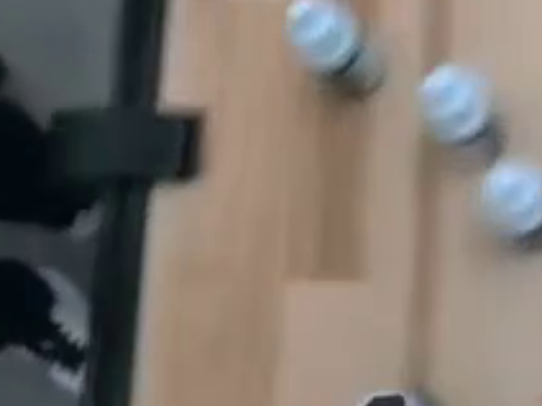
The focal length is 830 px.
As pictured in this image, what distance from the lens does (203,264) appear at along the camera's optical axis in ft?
0.951

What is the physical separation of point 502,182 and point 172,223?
0.435 feet

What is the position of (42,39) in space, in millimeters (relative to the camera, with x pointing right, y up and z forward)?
(-380, 273, 1514)

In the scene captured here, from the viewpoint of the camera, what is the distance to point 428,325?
0.250m

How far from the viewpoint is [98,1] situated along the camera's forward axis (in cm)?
148.2

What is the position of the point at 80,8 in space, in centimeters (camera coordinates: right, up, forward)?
(-31.1, 32.2, 149.4)

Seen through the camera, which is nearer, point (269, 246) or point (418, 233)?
point (418, 233)

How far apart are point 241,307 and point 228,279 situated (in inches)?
0.43

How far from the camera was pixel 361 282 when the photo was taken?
0.863ft

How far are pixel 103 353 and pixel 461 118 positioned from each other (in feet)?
0.504

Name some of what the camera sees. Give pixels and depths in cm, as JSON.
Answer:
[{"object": "loose bottles", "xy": [458, 103], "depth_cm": 22.0}]

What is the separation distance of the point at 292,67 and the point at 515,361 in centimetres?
12.6

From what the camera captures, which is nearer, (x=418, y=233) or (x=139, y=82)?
(x=418, y=233)

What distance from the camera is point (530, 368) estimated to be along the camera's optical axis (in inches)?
9.18

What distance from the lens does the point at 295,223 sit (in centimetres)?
27.8

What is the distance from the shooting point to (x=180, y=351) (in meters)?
0.286

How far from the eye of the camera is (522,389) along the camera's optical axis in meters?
0.233
